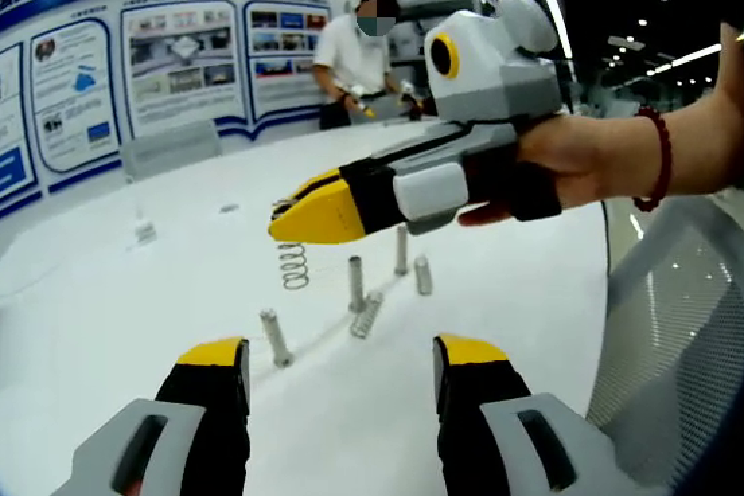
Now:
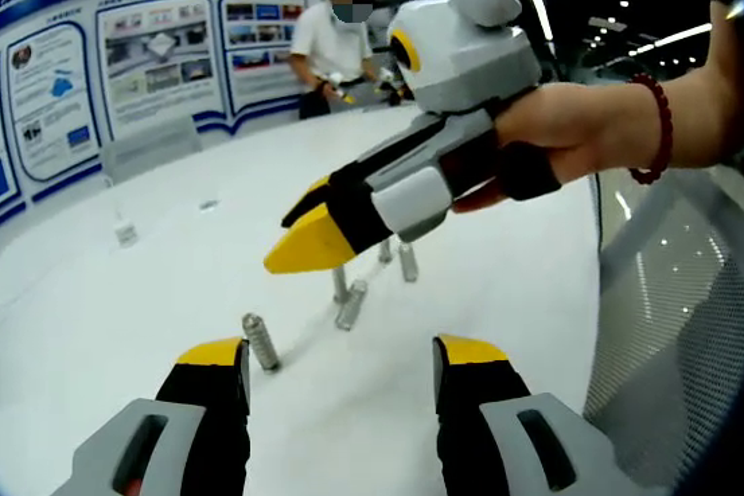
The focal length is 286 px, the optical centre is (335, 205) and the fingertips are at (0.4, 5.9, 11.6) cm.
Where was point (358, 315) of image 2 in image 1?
[373, 324]
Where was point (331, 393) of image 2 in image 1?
[342, 395]
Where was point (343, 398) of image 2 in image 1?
[353, 401]
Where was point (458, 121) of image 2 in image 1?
[485, 129]
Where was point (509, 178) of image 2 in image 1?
[517, 197]
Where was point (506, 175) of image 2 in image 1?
[515, 193]
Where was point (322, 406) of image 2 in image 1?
[331, 407]
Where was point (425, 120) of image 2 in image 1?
[449, 128]
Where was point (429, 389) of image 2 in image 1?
[431, 389]
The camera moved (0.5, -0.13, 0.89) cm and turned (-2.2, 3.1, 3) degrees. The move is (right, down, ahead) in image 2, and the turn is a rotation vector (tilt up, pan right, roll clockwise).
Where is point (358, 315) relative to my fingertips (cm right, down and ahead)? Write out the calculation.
Match in image 1: (373, 324)
Lens distortion: small
With the camera's turn undone = (373, 324) rotated by (2.2, -3.1, -3) degrees = (363, 309)
Parallax in y = 309 - 315 = -6 px, too small to triangulate
Estimated depth ~ 24.0 cm
Right of the camera ~ 2.0 cm
Down from the camera ~ 9.8 cm
Offset = (right, down, depth) - fingertips = (2.0, 9.8, 24.0) - (0.4, 5.9, 11.6) = (1.6, 3.9, 12.4) cm
Between the fingers? no
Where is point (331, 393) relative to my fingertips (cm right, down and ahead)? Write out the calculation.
Match in image 1: (342, 395)
Lens distortion: too large to triangulate
Estimated depth ~ 17.2 cm
Right of the camera ~ -0.3 cm
Down from the camera ~ 13.4 cm
Offset = (right, down, depth) - fingertips = (-0.3, 13.4, 17.2) - (0.4, 5.9, 11.6) = (-0.7, 7.5, 5.6) cm
Between the fingers? no
